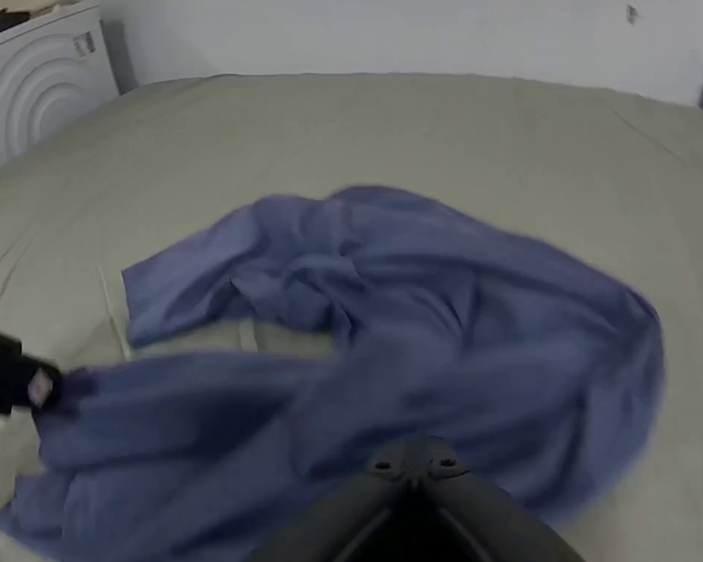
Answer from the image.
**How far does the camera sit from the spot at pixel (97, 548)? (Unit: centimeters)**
approx. 18.9 centimeters

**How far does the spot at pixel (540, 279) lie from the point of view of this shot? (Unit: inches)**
approx. 10.4 inches

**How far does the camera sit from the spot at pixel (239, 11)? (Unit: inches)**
approx. 42.0 inches

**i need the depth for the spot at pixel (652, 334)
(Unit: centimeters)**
approx. 20.6 centimeters

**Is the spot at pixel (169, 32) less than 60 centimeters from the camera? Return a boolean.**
false

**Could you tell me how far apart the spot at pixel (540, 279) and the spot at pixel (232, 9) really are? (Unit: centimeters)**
approx. 124.5 centimeters

